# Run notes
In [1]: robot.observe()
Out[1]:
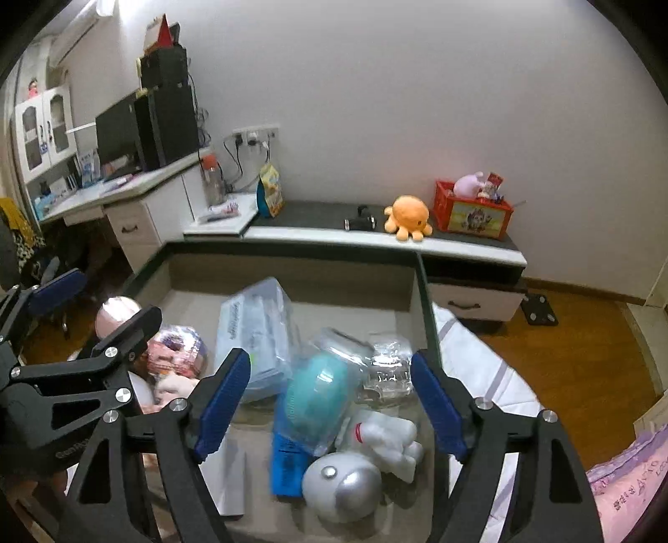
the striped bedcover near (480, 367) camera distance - 18.9 cm
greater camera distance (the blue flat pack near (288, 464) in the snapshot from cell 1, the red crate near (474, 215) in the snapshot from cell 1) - The red crate
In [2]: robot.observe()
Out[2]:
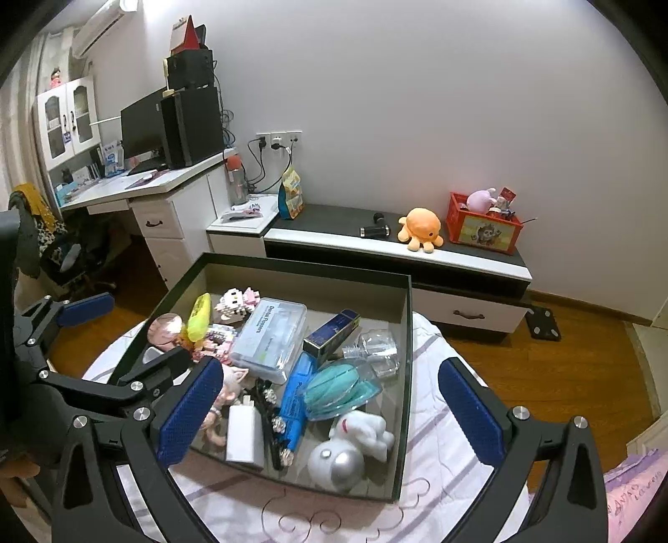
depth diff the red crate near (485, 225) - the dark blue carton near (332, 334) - 67.1 cm
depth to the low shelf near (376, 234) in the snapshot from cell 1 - 94.7 cm
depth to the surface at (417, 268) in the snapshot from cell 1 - 21.9 cm
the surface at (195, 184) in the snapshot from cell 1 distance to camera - 102.2 cm
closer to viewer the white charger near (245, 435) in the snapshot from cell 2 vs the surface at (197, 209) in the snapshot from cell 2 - The white charger near (245, 435) in the snapshot from cell 2
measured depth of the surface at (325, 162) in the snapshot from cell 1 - 109.2 cm
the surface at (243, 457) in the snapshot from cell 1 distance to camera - 14.2 cm
